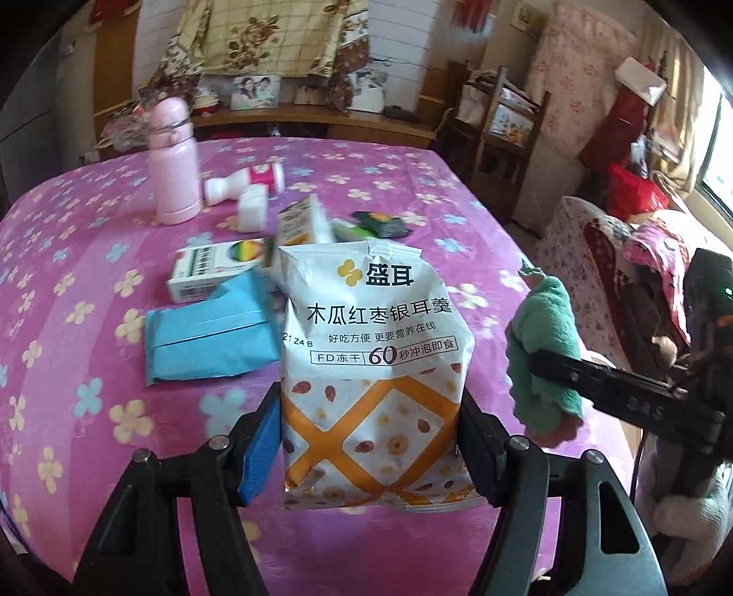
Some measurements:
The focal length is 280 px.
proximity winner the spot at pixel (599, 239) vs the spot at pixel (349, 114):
The spot at pixel (599, 239).
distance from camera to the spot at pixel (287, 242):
23 centimeters.
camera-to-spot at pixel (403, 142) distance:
126 centimeters.
